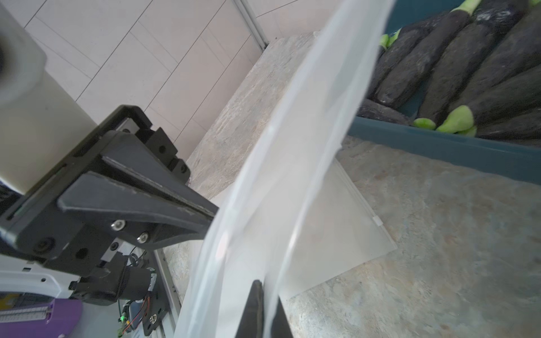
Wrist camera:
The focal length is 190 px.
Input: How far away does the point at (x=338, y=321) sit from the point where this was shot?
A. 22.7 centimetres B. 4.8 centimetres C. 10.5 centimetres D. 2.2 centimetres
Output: A
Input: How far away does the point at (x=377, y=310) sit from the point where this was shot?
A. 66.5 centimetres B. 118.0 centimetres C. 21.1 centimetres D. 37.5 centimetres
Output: C
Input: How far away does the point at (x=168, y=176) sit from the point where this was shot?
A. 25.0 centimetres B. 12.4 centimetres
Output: B
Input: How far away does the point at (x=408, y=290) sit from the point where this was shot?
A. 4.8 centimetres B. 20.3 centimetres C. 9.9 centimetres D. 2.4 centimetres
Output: B
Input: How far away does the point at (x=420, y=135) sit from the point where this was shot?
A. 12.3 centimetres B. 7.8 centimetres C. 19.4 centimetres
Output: C
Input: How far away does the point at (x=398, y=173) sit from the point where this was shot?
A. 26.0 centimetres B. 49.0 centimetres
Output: A
